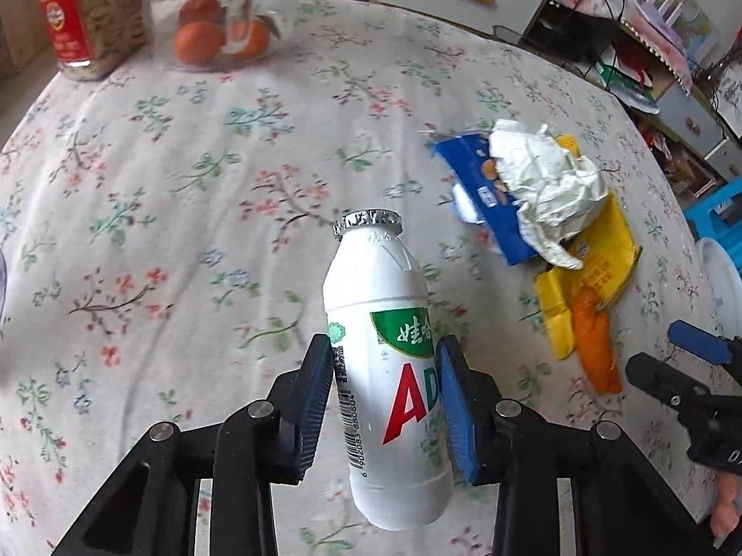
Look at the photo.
If a tracker's offset is estimated x minus true x (rightward positive), and it put the estimate on the blue wrapper when the truth was the orange peel, is the offset positive or negative? -> negative
Which side edge of the image does the orange peel fail to be nearer to than the blue wrapper, right or left? -> left
Comparing closeness to the camera, which of these claims is a mistake: the orange peel is nearer or the white plastic drink bottle @ (x=386, y=361) is nearer? -> the orange peel is nearer
If I tell someone to run a cable straight from the camera to one object, which needs less cable, the orange peel or the white plastic drink bottle @ (x=386, y=361)? -> the white plastic drink bottle
